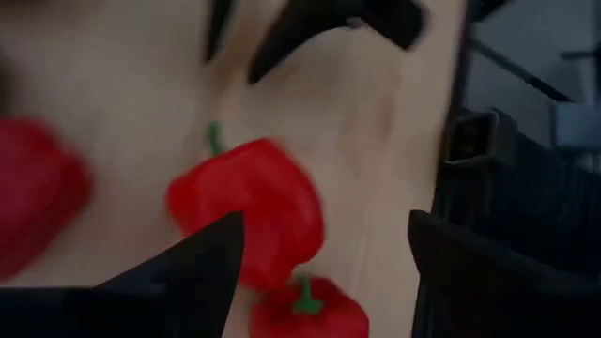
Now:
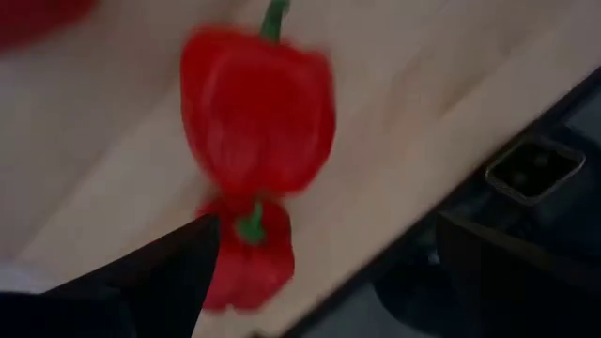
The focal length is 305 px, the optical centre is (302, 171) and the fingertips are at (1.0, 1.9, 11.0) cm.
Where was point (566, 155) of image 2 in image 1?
[484, 115]
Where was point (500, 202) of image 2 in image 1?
[471, 172]
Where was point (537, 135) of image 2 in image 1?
[457, 118]
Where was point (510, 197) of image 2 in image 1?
[474, 164]
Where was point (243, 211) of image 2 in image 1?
[294, 297]
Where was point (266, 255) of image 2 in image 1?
[335, 312]
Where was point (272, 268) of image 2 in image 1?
[349, 318]
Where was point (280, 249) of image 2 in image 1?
[342, 304]
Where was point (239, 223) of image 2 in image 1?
[297, 306]
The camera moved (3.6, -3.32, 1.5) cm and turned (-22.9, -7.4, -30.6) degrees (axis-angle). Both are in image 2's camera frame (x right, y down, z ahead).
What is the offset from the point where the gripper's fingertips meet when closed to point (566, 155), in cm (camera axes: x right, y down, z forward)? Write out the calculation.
In image 1: (484, 115)
Lens distortion: small
With the camera's turn undone = (484, 115) rotated by (22.9, 7.4, 30.6) degrees = (602, 108)
Parallax in y = 108 - 155 = -47 px
Pixels from centre = 108 - 171 = -63 px
Depth = (focal length * move down - pixels from centre * move ahead) / parallax = (305 * (-3.32) - (-63) * 1.5) / (-47) = (-1012.6 - (-94.5)) / (-47) = -918.1 / (-47) = 19.5 cm
Right of the camera ≈ 17.1 cm
Down from the camera ≈ -1.1 cm
From the fingertips = (right, down, depth) - fingertips = (17.1, -1.1, 19.5) - (1.0, 1.9, 11.0) = (16.1, -3.0, 8.5) cm
Would the fingertips close on that exact spot? no
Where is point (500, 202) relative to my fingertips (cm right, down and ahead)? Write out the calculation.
In image 1: (471, 172)
Lens distortion: small
With the camera's turn undone = (471, 172) rotated by (22.9, 7.4, 30.6) degrees = (535, 155)
Parallax in y = 155 - 202 = -47 px
Pixels from centre = 155 - 171 = -16 px
Depth = (focal length * move down - pixels from centre * move ahead) / parallax = (305 * (-3.32) - (-16) * 1.5) / (-47) = (-1012.6 - (-24)) / (-47) = -988.6 / (-47) = 21.0 cm
Right of the camera ≈ 13.8 cm
Down from the camera ≈ 2.1 cm
From the fingertips = (right, down, depth) - fingertips = (13.8, 2.1, 21.0) - (1.0, 1.9, 11.0) = (12.8, 0.2, 10.0) cm
Would the fingertips close on that exact spot? no
